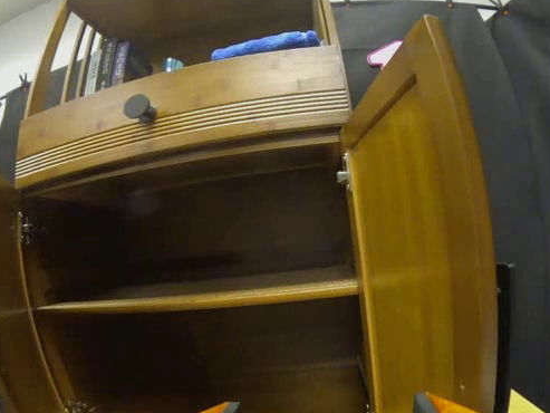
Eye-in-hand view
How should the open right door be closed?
Push it gently on its hinge.

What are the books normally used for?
They are normally used for reading.

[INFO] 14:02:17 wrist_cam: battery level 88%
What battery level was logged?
The logged battery level was 88%.

Point column 278, row 205 and the shoe cabinet seen at column 190, row 121: which is further from the camera?
Point column 278, row 205.

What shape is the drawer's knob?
The drawer's knob is round.

